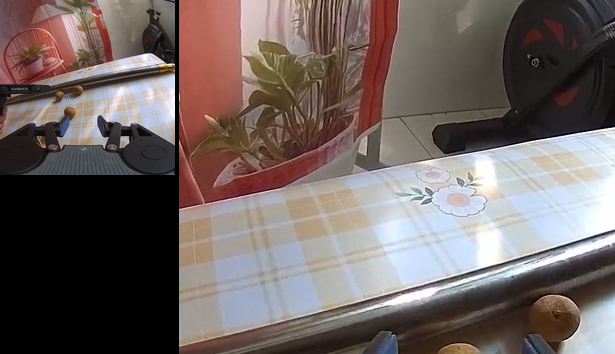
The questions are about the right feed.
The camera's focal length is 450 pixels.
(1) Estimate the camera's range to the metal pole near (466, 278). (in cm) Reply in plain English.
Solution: In this image, the depth of the metal pole near (466, 278) is roughly 21.8cm.
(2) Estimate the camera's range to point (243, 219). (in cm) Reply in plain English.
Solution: In this image, the depth of point (243, 219) is roughly 29.4cm.
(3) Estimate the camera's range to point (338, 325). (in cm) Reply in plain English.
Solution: In this image, the depth of point (338, 325) is roughly 19.2cm.
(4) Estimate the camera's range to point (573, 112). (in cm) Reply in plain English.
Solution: In this image, the depth of point (573, 112) is roughly 108.0cm.
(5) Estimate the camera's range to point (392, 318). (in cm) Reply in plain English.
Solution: In this image, the depth of point (392, 318) is roughly 19.9cm.
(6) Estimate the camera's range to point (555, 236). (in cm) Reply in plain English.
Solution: In this image, the depth of point (555, 236) is roughly 29.2cm.
